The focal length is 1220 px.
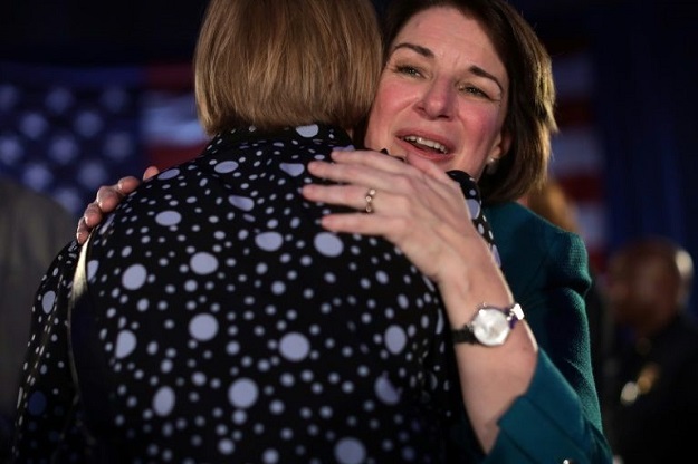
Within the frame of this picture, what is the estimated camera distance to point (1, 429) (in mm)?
2205

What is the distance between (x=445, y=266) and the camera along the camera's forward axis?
5.00ft

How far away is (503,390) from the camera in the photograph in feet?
5.11

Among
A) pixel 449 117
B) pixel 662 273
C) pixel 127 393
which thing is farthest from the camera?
pixel 662 273

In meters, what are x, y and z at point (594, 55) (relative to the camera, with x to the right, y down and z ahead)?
(1.35, -0.97, 6.70)

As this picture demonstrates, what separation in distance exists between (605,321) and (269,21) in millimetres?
2200

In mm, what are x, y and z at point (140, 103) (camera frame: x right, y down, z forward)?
(-1167, -721, 6812)

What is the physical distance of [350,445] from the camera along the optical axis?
1381mm

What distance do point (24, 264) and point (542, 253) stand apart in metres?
1.30

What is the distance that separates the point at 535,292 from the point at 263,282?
78 cm

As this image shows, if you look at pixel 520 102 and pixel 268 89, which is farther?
pixel 520 102

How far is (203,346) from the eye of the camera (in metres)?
1.39

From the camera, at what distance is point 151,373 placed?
139 centimetres

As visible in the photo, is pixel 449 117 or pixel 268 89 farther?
pixel 449 117

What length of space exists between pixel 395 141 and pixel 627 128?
4607 mm

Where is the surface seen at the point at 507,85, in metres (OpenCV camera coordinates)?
(0.31, -0.28, 2.36)

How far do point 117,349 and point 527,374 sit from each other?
525 mm

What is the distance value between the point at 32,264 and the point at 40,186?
377 cm

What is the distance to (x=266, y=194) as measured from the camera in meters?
1.49

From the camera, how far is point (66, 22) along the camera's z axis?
6.12 m

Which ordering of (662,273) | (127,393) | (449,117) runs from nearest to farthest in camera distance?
(127,393) < (449,117) < (662,273)

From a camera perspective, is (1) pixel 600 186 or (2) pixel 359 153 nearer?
(2) pixel 359 153

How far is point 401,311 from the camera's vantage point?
1438 mm
